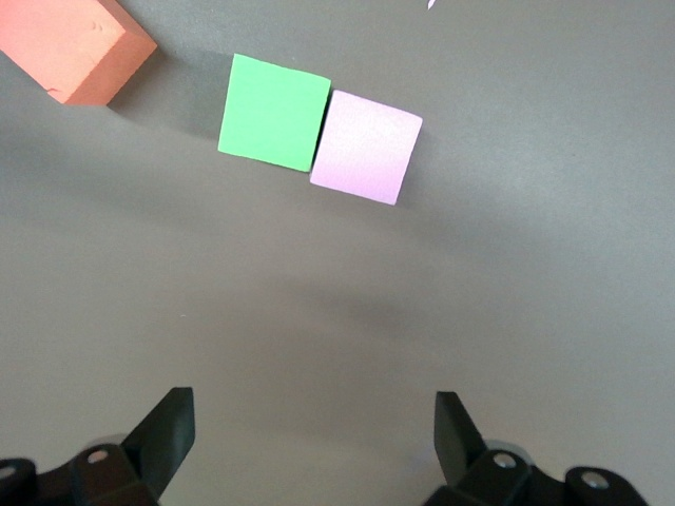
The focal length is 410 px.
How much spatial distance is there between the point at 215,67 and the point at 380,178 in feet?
0.481

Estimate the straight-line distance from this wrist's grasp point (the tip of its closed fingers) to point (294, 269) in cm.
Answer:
20.1

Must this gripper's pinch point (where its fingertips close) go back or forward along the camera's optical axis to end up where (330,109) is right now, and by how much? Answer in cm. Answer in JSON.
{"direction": "forward", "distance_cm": 9.1}

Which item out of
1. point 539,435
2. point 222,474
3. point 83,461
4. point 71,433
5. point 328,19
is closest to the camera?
point 83,461

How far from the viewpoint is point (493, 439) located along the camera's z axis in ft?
1.490

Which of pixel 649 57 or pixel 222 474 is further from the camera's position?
pixel 222 474

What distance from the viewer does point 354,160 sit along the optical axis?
26.8cm

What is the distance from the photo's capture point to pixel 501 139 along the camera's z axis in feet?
1.109

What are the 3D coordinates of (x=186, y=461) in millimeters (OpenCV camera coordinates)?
(-158, 209, 415)

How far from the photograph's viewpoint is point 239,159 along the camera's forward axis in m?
0.320

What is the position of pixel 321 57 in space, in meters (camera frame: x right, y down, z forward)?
(-0.015, -0.148, 0.301)

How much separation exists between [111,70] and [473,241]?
30.5 centimetres

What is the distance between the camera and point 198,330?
0.366 m

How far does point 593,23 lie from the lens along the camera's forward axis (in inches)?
12.39

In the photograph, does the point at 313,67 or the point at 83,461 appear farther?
the point at 313,67

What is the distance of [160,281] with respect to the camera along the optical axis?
13.64 inches

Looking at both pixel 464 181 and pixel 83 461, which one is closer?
pixel 83 461

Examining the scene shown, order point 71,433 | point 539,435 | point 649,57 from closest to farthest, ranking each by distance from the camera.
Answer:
point 649,57 → point 71,433 → point 539,435

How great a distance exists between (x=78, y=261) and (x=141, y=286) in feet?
0.171

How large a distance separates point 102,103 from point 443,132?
0.256 m

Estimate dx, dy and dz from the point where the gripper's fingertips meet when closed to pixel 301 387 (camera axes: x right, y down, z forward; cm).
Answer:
(-2.9, 6.5, 23.6)

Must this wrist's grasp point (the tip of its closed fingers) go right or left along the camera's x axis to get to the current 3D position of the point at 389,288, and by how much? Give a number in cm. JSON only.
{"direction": "right", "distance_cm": 5.5}

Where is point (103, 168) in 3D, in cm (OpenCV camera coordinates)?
(-18.1, -6.8, 31.0)

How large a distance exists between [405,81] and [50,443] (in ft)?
1.512

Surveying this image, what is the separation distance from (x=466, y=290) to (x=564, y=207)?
0.115m

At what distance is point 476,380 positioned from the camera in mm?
422

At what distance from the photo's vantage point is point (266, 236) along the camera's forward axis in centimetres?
34.3
